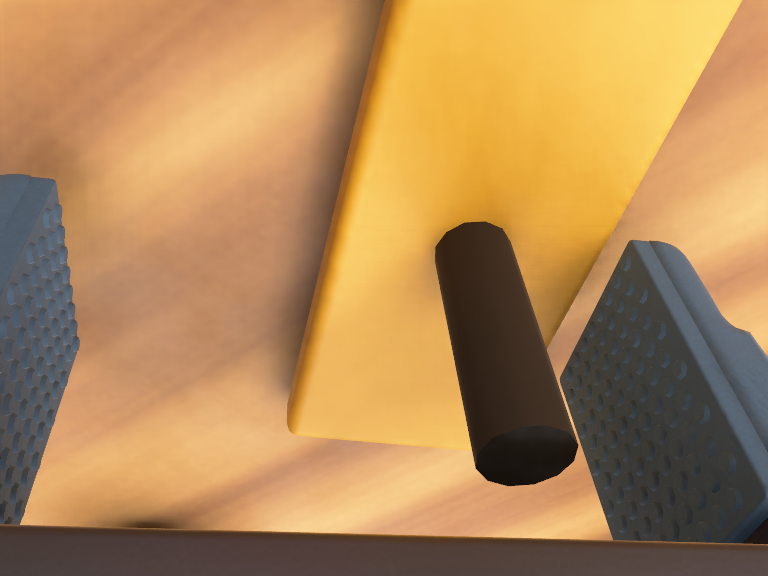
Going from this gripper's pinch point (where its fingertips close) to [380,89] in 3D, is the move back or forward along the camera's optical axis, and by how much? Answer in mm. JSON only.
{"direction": "back", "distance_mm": 23}

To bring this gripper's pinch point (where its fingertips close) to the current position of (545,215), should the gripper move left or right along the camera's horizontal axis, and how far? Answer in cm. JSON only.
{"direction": "right", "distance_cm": 3.5}

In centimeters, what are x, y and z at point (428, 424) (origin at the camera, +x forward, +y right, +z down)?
(16.3, 1.0, 3.1)

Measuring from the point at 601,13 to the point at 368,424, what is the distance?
0.320 feet

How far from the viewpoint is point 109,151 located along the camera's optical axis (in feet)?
0.41

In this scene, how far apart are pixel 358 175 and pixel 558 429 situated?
0.169ft

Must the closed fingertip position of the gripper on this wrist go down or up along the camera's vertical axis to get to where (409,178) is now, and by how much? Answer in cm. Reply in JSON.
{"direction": "up", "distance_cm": 1.9}

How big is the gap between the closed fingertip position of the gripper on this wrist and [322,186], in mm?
20

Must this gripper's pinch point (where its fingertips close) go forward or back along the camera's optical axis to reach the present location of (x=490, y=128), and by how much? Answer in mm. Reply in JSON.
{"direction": "back", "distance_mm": 18}

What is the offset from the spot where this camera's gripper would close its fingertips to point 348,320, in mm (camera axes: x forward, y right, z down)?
(8, 0, 5)

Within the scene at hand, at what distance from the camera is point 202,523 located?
20.4cm

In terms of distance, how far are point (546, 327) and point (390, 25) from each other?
0.228ft

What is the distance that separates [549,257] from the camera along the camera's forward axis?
132 mm

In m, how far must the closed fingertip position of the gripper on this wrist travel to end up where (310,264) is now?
0.02

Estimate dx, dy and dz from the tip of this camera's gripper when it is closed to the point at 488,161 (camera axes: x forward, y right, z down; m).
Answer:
(-0.014, 0.024, -0.022)

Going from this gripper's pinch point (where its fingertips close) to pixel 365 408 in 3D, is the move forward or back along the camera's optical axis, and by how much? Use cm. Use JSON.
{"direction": "forward", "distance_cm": 2.6}

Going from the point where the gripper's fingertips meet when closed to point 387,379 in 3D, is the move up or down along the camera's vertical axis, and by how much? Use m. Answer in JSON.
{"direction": "down", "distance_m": 0.018}

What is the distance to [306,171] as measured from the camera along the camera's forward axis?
12.9cm

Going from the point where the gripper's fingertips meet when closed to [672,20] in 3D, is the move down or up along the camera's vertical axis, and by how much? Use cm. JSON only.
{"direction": "up", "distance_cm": 4.0}

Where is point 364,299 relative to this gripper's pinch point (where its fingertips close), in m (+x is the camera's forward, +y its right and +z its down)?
(0.005, 0.003, 0.001)
